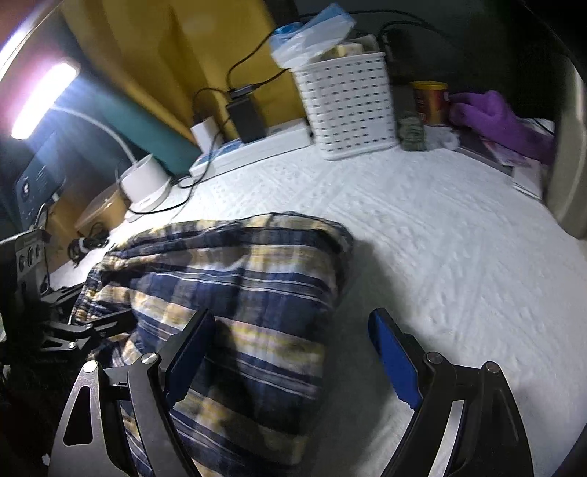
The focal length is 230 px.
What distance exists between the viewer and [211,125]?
306 millimetres

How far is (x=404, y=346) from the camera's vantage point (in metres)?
0.08

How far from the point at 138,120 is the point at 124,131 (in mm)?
43

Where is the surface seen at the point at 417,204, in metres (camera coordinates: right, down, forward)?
(0.099, -0.037, 0.159)

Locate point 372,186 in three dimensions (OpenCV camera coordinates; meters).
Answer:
(0.072, -0.058, 0.190)

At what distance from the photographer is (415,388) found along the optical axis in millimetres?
58

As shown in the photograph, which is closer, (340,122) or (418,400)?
(418,400)

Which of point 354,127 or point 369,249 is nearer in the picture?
point 369,249

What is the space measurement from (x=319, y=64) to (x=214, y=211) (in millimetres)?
196

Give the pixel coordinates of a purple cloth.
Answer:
[502,121]

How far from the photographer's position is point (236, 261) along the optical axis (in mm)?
123

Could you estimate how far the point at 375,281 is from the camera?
0.433ft

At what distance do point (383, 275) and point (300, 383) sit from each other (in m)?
0.09

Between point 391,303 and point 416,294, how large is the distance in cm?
1.7

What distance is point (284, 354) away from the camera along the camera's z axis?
8.5cm

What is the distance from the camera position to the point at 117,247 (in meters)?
0.16

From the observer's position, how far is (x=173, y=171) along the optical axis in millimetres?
354

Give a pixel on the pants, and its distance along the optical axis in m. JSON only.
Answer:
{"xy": [238, 293], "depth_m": 0.109}

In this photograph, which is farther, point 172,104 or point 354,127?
point 172,104
